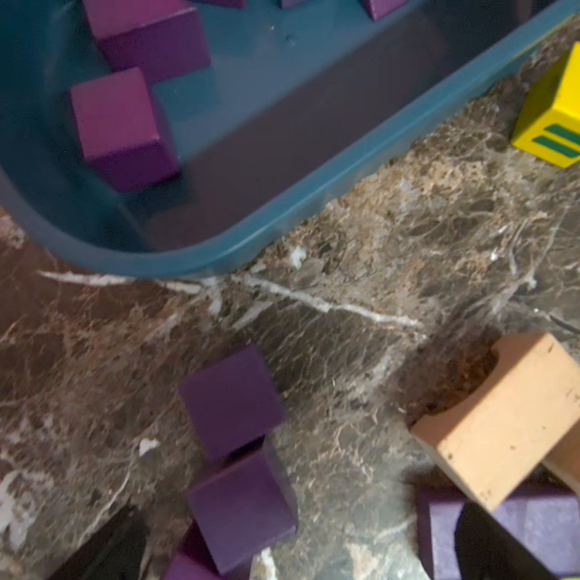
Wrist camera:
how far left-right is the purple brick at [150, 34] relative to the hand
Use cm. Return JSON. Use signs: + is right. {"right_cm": -5.9}
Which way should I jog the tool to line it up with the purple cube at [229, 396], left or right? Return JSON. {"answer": "left"}
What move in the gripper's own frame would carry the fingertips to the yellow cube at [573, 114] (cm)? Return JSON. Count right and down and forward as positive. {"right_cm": 11.0, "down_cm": -9.0, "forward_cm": 10.1}
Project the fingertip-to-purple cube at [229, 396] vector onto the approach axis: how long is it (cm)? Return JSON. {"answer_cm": 4.2}
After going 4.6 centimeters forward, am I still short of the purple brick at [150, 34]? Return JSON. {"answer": true}
